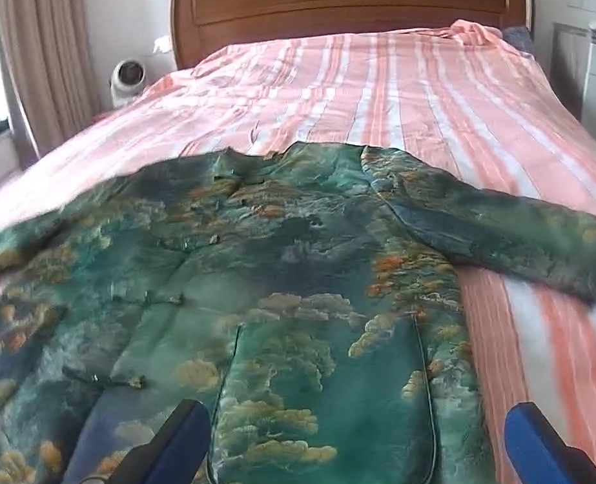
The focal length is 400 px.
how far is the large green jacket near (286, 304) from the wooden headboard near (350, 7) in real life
2022mm.
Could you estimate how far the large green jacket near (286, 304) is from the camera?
337mm.
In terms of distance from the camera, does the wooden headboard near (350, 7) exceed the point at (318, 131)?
Yes.
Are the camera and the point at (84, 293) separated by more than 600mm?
No.
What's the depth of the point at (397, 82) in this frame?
1381mm.
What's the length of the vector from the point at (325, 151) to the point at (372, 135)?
244mm.
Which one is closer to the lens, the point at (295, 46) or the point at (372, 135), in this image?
The point at (372, 135).
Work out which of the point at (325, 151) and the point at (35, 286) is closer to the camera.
The point at (35, 286).
